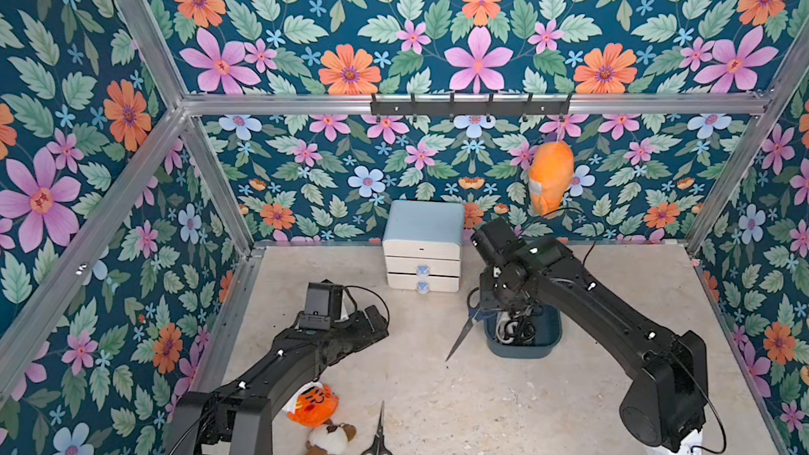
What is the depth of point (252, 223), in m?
1.226
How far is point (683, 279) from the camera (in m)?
1.171
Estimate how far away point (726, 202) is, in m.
1.125
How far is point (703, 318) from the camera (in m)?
1.093
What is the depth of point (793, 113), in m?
0.922
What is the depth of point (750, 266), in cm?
104.6
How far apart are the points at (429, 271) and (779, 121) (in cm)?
79.1
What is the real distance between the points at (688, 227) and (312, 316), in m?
1.006
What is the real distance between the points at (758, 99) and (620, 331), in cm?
69.7
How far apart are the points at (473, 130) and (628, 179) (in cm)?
40.2
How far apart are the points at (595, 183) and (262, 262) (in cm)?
85.5
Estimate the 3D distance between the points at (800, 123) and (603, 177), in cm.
37.9
